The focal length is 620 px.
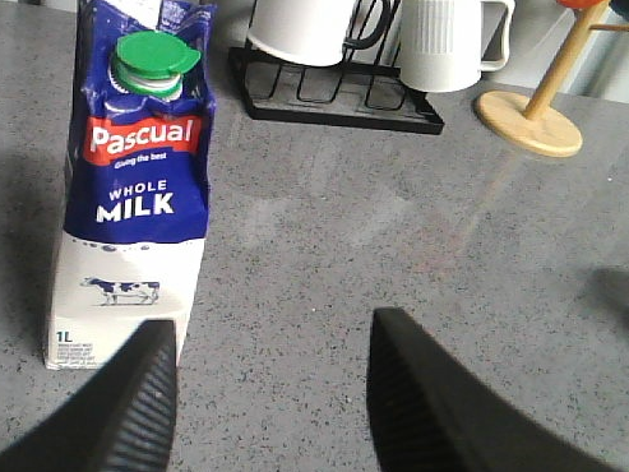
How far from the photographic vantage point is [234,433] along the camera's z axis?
0.35 metres

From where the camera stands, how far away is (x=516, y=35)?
31.77 inches

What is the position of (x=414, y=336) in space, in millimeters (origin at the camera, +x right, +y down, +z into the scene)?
(16, 16, 105)

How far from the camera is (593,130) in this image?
80.6cm

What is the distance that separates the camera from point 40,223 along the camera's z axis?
16.82 inches

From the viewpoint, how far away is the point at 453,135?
698 millimetres

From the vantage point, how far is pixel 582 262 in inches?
22.54

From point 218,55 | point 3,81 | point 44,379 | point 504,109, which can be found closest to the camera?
point 44,379

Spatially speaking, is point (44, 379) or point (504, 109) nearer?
point (44, 379)

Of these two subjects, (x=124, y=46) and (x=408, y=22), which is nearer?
(x=124, y=46)

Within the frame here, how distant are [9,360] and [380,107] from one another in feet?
1.54

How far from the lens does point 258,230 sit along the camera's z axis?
0.49m

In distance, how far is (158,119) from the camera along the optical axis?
10.44 inches

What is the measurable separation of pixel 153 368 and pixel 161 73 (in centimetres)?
17.8

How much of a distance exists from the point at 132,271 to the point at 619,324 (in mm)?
398

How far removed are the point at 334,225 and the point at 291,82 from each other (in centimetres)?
23.2

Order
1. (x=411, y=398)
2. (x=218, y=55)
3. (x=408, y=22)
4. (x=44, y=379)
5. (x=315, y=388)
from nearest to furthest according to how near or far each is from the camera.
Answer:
(x=411, y=398) → (x=44, y=379) → (x=315, y=388) → (x=408, y=22) → (x=218, y=55)

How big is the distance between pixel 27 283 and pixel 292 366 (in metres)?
0.17

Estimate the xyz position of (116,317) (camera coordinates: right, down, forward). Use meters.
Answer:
(-0.104, 0.042, 0.329)

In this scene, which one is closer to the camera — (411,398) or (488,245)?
(411,398)

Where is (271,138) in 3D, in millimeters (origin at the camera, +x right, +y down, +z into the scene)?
(-42, -94, 594)

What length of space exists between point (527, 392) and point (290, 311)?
0.17 m

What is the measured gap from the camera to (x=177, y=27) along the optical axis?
28.0cm
